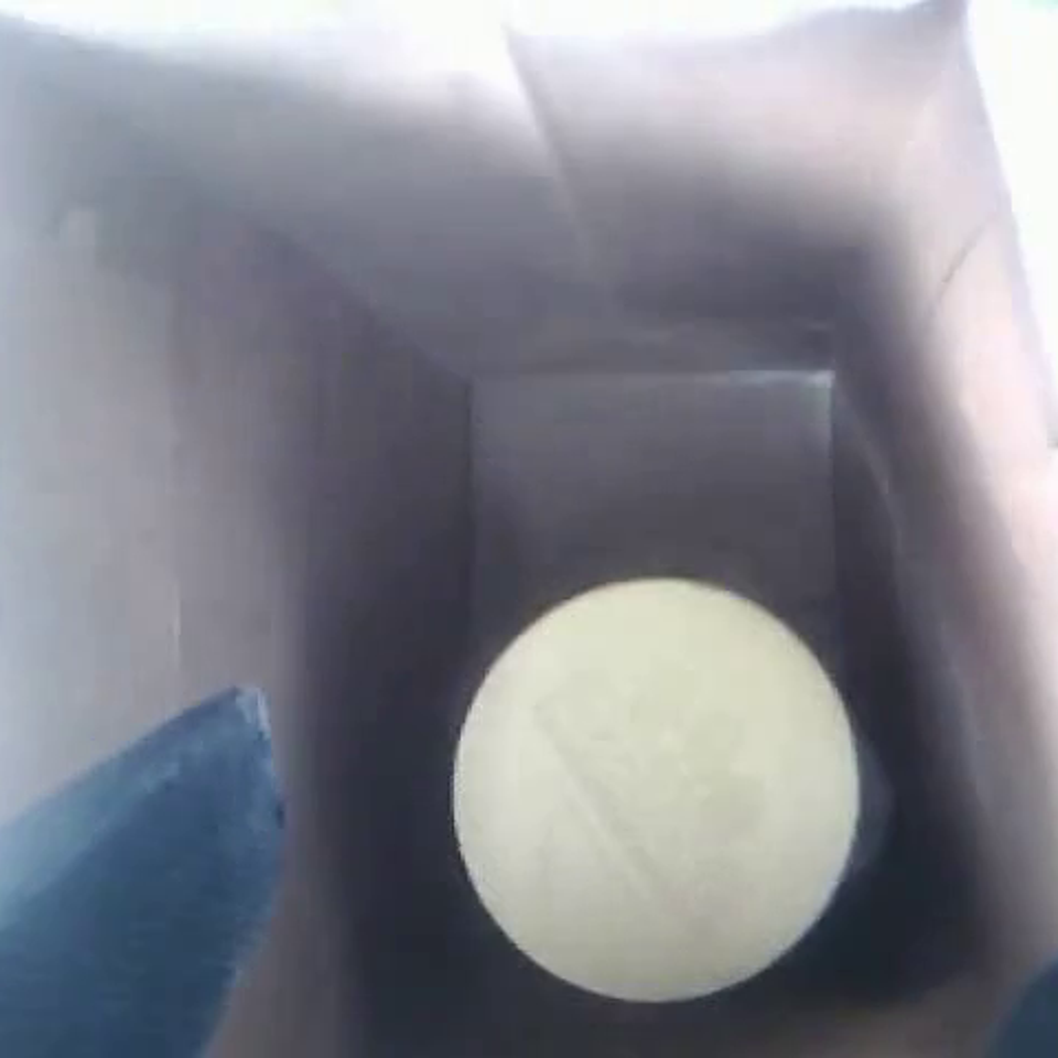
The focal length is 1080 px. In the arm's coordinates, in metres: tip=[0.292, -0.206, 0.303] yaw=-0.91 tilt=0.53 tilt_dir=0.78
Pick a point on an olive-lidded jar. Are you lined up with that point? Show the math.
Olive-lidded jar: pixel (653, 783)
Going straight down, the gripper lands at: (736, 712)
Offset right in the image ≈ -0.019 m
Offset up in the image ≈ -0.016 m
Image right, in the arm's axes = (cos(yaw), sin(yaw)) = (cos(-0.91), sin(-0.91)) = (0.614, -0.790)
Image up, in the arm's axes = (-sin(yaw), cos(yaw)) = (0.790, 0.614)
Move = offset right * image right + offset up * image up = -0.019 * (0.614, -0.790) + (-0.016) * (0.790, 0.614) = (-0.024, 0.005) m
Goal = tip + move = (0.292, -0.206) + (-0.024, 0.005) = (0.268, -0.201) m
Distance to move = sqrt((-0.024)^2 + 0.005^2) = 0.025 m
Lined up (within 0.02 m)? 0.025 >= 0.02, so no
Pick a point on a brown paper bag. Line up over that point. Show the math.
Brown paper bag: pixel (276, 441)
Going straight down, the gripper lands at: (736, 712)
Offset right in the image ≈ -0.107 m
Offset up in the image ≈ 0.063 m
Image right, in the arm's axes = (cos(yaw), sin(yaw)) = (cos(-0.91), sin(-0.91)) = (0.614, -0.790)
Image up, in the arm's axes = (-sin(yaw), cos(yaw)) = (0.790, 0.614)
Move = offset right * image right + offset up * image up = -0.107 * (0.614, -0.790) + 0.063 * (0.790, 0.614) = (-0.016, 0.123) m
Goal = tip + move = (0.292, -0.206) + (-0.016, 0.123) = (0.276, -0.083) m
Distance to move = sqrt((-0.016)^2 + 0.123^2) = 0.124 m
Lined up before the move (within 0.02 m)? 0.124 >= 0.02, so no
